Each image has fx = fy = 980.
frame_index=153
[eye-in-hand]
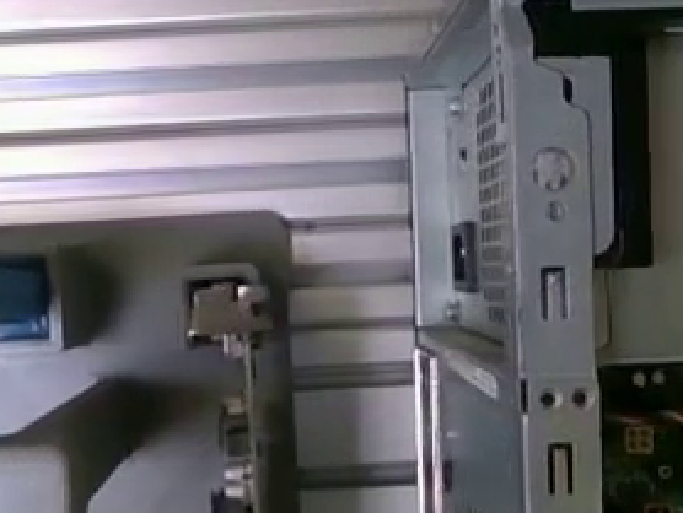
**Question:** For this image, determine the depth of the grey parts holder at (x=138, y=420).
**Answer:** 36.8cm

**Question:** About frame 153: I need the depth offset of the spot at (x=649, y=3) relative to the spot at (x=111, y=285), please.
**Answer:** -15.1cm

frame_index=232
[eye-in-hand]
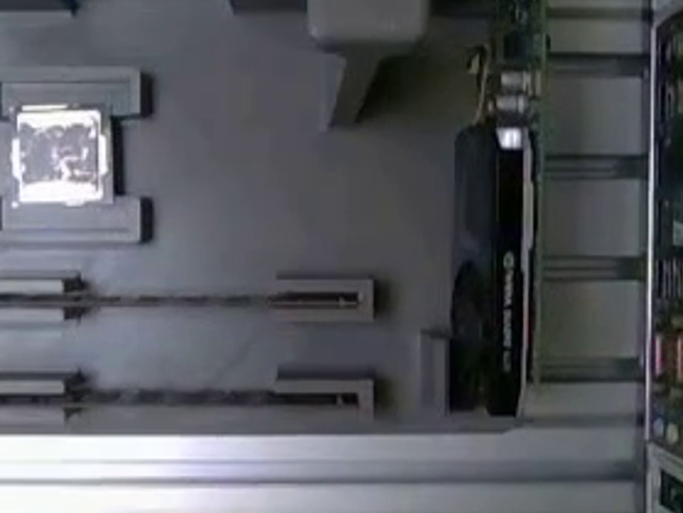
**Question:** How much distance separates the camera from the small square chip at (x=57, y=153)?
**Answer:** 35.1cm

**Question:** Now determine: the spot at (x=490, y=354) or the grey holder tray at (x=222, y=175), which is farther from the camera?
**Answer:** the grey holder tray at (x=222, y=175)

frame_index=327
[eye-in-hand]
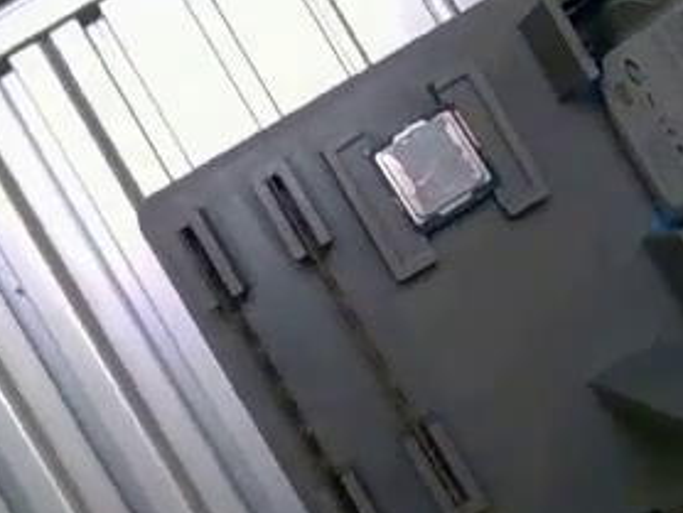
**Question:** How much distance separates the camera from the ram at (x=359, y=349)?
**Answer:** 36.3cm

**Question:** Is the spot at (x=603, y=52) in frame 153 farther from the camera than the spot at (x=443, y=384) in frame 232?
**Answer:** nope

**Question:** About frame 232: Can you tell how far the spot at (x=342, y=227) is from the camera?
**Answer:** 36.6cm

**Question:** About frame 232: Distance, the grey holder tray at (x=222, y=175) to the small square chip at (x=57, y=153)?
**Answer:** 6.1cm

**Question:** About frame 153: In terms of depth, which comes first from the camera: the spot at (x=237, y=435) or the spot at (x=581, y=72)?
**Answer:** the spot at (x=581, y=72)

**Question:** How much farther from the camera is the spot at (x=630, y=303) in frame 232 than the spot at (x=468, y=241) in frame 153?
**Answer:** 5.0cm

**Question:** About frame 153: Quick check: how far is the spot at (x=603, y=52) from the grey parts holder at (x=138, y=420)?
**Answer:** 23.1cm

